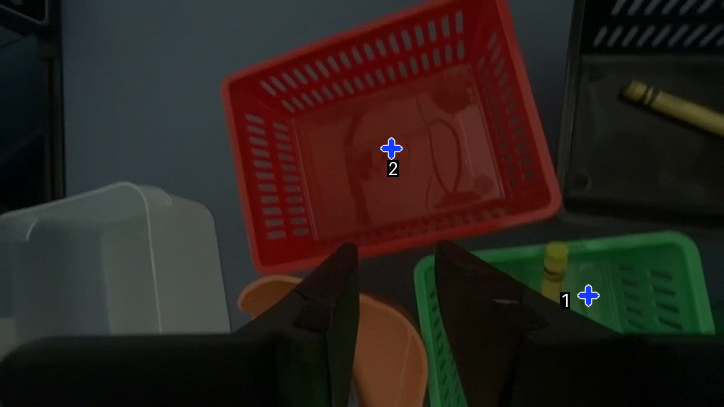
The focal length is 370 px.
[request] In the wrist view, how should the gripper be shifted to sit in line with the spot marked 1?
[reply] right 4.5 in, then down 2.5 in
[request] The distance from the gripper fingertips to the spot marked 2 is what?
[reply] 5.3 in
